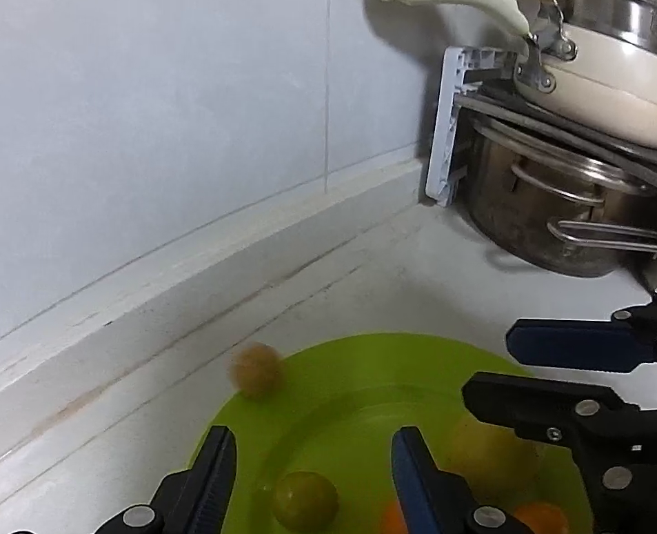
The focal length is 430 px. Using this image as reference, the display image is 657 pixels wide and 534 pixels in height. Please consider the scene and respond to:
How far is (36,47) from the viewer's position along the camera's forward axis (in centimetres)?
14.0

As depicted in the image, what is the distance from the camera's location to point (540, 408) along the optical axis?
109 mm

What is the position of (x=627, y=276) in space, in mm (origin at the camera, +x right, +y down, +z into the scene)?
(304, -2, 356)

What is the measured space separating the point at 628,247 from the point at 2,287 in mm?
417

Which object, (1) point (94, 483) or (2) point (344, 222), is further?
(2) point (344, 222)

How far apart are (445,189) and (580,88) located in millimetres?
177

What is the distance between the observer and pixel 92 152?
188 millimetres

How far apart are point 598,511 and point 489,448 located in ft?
0.32

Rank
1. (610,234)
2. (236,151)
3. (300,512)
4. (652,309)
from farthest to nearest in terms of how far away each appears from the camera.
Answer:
(610,234)
(236,151)
(300,512)
(652,309)

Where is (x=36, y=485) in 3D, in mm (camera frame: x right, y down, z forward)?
(-164, 115, 171)

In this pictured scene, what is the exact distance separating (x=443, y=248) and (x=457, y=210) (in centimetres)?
8.2

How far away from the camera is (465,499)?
7.7 cm

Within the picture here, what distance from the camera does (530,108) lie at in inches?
12.56

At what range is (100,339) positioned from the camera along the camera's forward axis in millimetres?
218

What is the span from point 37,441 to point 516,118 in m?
0.42

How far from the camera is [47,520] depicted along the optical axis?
0.510ft

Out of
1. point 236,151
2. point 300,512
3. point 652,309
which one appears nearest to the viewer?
point 652,309

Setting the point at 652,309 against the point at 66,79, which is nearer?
the point at 652,309

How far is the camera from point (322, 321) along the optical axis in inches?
11.33

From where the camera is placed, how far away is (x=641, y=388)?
0.24 m

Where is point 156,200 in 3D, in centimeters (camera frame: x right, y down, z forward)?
(-9.9, -4.1, 23.0)

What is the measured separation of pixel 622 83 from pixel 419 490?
34.6cm

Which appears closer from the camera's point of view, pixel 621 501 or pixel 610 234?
pixel 621 501
